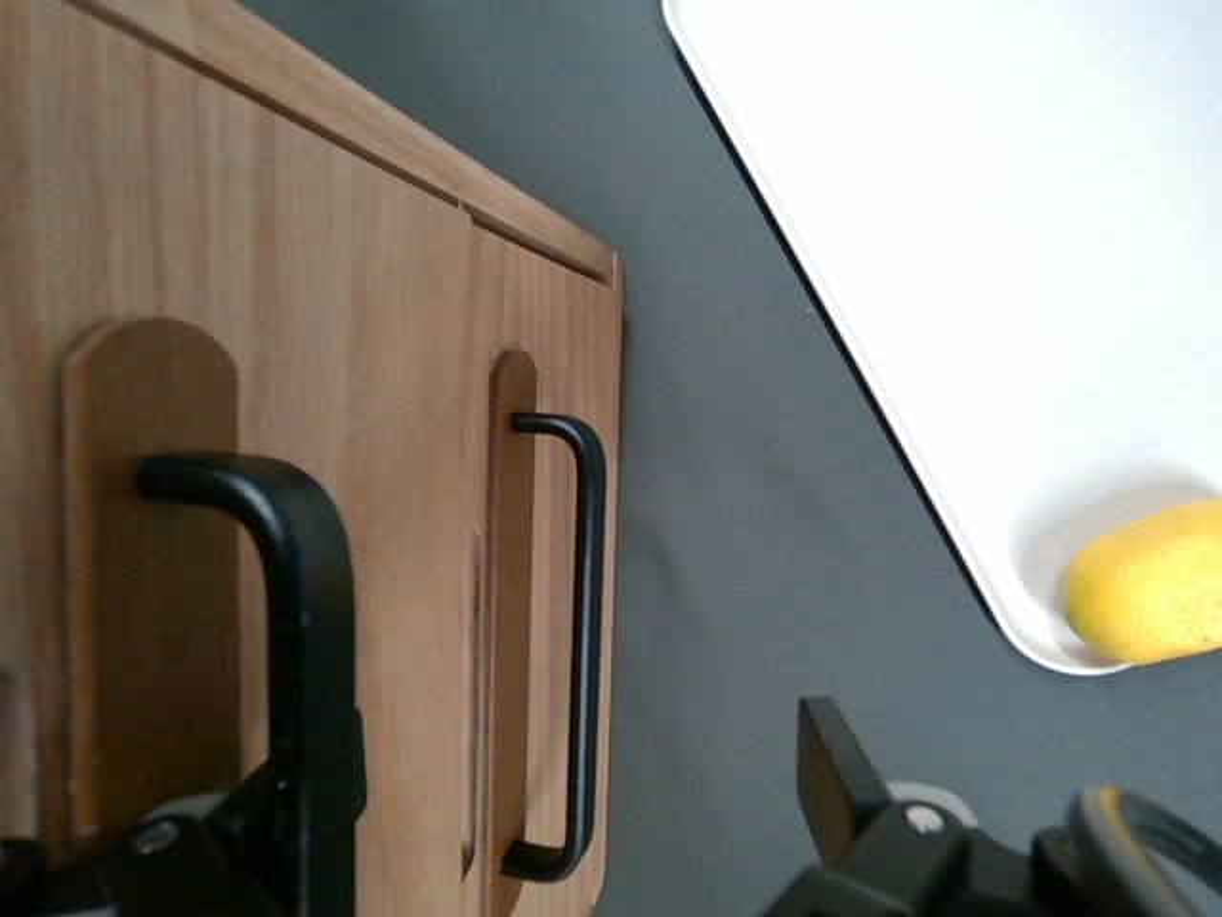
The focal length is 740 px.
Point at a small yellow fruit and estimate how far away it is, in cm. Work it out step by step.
Position in the image: (1142, 587)
Edges: (1142, 518), (1142, 661)
Size in the image = 661 - 518 = 143 px
True size ~ 5.6 cm
Distance = focal length * true size / size in the image = 740 * 5.6 / 143 = 29.0 cm
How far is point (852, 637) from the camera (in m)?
0.359
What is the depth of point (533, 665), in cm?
28.5
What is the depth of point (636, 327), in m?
0.381
